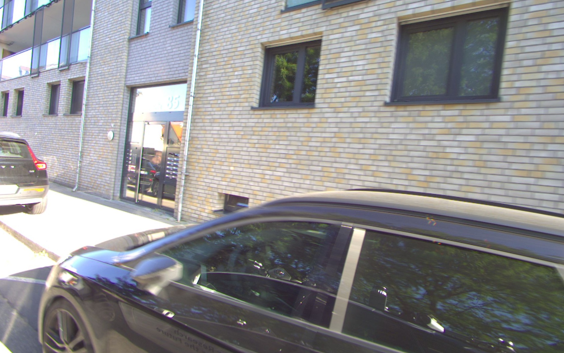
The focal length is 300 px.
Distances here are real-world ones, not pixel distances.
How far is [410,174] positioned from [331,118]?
154 centimetres

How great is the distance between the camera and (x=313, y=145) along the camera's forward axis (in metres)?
5.16

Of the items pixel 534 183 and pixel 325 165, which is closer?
pixel 534 183

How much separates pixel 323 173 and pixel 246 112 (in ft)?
7.03

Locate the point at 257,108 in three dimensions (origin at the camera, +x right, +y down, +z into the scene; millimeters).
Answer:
(-492, -1327, 6058)

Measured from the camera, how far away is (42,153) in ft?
39.3

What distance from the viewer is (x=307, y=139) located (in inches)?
206

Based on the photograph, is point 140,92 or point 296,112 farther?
point 140,92

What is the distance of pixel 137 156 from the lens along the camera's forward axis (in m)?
8.51

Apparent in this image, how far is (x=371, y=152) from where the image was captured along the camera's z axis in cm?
460

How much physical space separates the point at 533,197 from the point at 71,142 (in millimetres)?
12647

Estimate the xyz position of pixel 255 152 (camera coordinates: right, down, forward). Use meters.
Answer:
(-0.52, -0.45, 5.86)

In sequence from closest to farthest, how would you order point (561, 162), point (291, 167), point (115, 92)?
point (561, 162) → point (291, 167) → point (115, 92)

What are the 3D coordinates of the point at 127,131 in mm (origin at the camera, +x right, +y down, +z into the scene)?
(-4617, -1290, 8907)

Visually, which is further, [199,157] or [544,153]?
[199,157]

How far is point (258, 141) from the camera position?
583cm

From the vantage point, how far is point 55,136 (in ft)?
37.0

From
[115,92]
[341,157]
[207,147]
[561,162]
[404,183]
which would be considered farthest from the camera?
[115,92]

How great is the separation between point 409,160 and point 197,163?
4546mm

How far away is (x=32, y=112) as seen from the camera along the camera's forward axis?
42.2 feet

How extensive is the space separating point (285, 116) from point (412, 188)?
8.33ft

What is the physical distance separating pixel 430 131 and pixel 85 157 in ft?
34.0

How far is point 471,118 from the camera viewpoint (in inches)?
154
